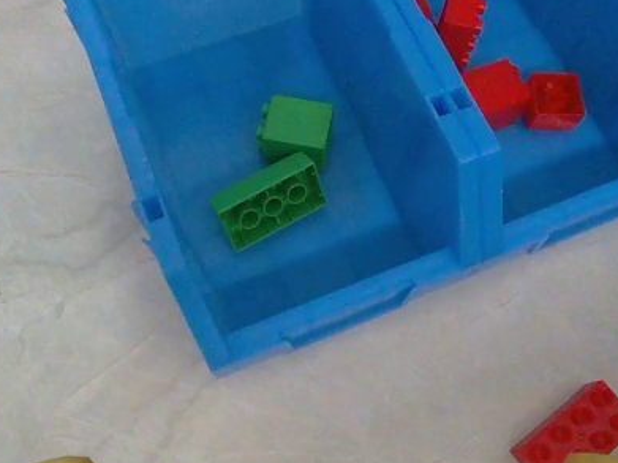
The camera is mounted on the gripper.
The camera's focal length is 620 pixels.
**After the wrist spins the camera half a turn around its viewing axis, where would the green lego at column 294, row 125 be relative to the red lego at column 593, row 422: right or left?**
Right

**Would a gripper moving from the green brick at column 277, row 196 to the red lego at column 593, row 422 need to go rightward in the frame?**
Yes

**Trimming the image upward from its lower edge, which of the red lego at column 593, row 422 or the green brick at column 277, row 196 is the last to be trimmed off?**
The green brick

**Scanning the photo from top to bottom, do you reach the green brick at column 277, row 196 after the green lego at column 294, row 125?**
Yes

